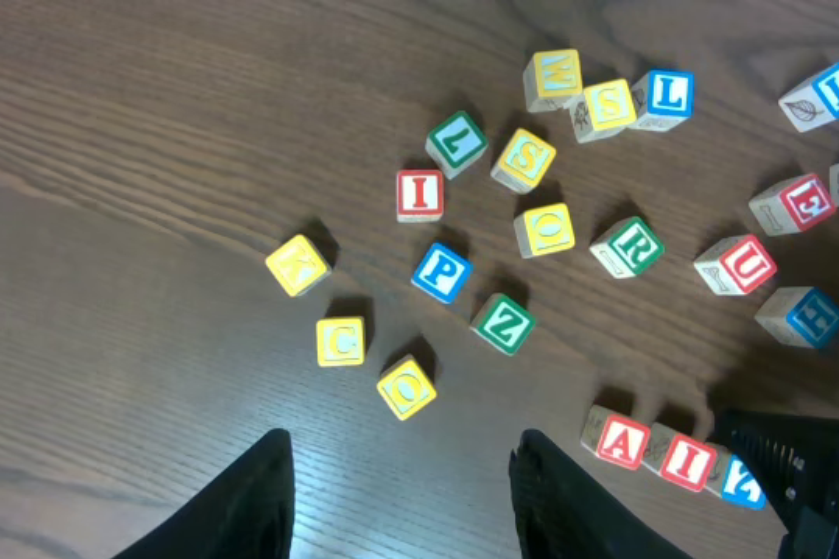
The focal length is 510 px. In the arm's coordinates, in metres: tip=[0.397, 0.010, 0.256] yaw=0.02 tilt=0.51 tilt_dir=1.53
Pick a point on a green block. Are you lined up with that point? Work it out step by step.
Green block: at (505, 324)
Going straight down, the gripper lands at: (385, 349)
Offset right in the picture ≈ 0.076 m
Offset up in the picture ≈ 0.018 m
Picture right, in the arm's axes = (cos(yaw), sin(yaw)) = (cos(0.02), sin(0.02)) = (1.000, 0.020)
Picture up, in the arm's axes = (-sin(yaw), cos(yaw)) = (-0.020, 1.000)
Move = offset right × picture right + offset up × picture up = 0.076 × (1.000, 0.020) + 0.018 × (-0.020, 1.000) = (0.076, 0.020) m
New position = tip + move = (0.397, 0.010) + (0.076, 0.020) = (0.473, 0.030) m
Length of the move = √(0.076² + 0.020²) = 0.079 m
Lined up (within 0.02 m)? 0.079 ≥ 0.02, so no
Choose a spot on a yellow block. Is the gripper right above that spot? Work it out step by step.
Yellow block: at (407, 390)
Going straight down, the gripper lands at: (385, 349)
Offset right in the picture ≈ 0.014 m
Offset up in the picture ≈ -0.024 m
Picture right, in the arm's axes = (cos(yaw), sin(yaw)) = (cos(0.02), sin(0.02)) = (1.000, 0.020)
Picture up, in the arm's axes = (-sin(yaw), cos(yaw)) = (-0.020, 1.000)
Move = offset right × picture right + offset up × picture up = 0.014 × (1.000, 0.020) + (-0.024) × (-0.020, 1.000) = (0.014, -0.024) m
New position = tip + move = (0.397, 0.010) + (0.014, -0.024) = (0.411, -0.014) m
Length of the move = √(0.014² + (-0.024)²) = 0.028 m
Lined up (within 0.02 m)? 0.028 ≥ 0.02, so no
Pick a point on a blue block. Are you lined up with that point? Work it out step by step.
Blue block: at (442, 274)
Going straight down, the gripper lands at: (385, 349)
Offset right in the picture ≈ 0.036 m
Offset up in the picture ≈ 0.050 m
Picture right, in the arm's axes = (cos(yaw), sin(yaw)) = (cos(0.02), sin(0.02)) = (1.000, 0.020)
Picture up, in the arm's axes = (-sin(yaw), cos(yaw)) = (-0.020, 1.000)
Move = offset right × picture right + offset up × picture up = 0.036 × (1.000, 0.020) + 0.050 × (-0.020, 1.000) = (0.035, 0.051) m
New position = tip + move = (0.397, 0.010) + (0.035, 0.051) = (0.432, 0.061) m
Length of the move = √(0.035² + 0.051²) = 0.062 m
Lined up (within 0.02 m)? 0.062 ≥ 0.02, so no
